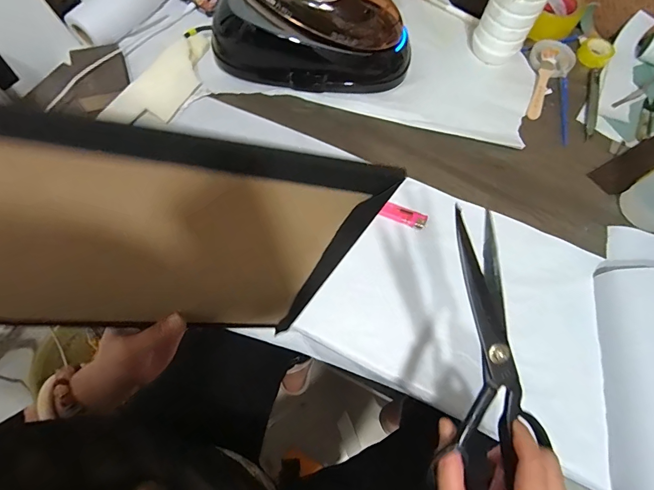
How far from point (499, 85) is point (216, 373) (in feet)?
2.063

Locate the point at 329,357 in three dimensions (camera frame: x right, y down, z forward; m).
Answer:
(0.003, 0.152, 0.513)

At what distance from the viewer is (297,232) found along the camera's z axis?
24.9 cm

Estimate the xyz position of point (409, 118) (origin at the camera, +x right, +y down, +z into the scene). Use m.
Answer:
(0.129, -0.196, 0.590)

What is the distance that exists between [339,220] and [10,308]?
27.0 cm

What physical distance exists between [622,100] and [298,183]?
0.679 meters

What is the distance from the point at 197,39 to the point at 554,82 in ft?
1.893

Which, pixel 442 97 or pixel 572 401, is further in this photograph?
pixel 442 97

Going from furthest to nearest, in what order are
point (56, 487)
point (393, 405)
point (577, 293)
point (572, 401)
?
point (393, 405)
point (577, 293)
point (572, 401)
point (56, 487)

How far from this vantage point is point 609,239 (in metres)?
0.520

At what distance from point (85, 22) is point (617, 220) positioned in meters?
0.823

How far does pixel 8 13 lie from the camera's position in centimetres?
50.1

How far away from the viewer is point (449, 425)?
310mm

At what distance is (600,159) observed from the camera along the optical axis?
22.61 inches

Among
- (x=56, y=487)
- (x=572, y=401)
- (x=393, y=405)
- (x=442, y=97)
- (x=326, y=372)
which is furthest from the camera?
(x=326, y=372)

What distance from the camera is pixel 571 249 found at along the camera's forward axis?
509 millimetres

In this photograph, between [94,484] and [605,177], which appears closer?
[94,484]

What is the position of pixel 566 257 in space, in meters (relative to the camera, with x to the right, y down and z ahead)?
(0.314, 0.016, 0.499)

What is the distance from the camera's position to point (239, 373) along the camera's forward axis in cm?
56.7

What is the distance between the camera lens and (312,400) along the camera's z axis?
1068 millimetres

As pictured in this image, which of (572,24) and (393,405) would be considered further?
(393,405)

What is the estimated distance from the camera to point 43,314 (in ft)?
1.021

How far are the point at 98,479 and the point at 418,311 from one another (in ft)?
1.145
